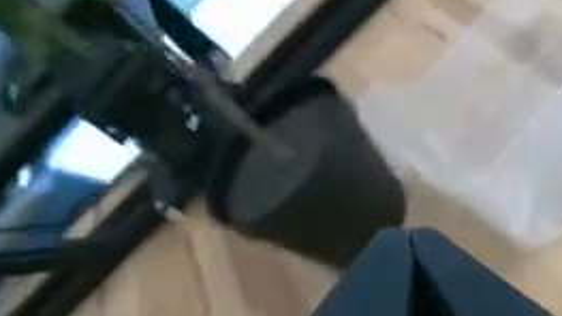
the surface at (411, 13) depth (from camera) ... 25 in
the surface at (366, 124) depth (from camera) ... 23 in
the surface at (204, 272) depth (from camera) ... 25 in
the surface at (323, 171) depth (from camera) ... 17 in
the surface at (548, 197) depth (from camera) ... 16 in
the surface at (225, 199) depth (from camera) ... 19 in
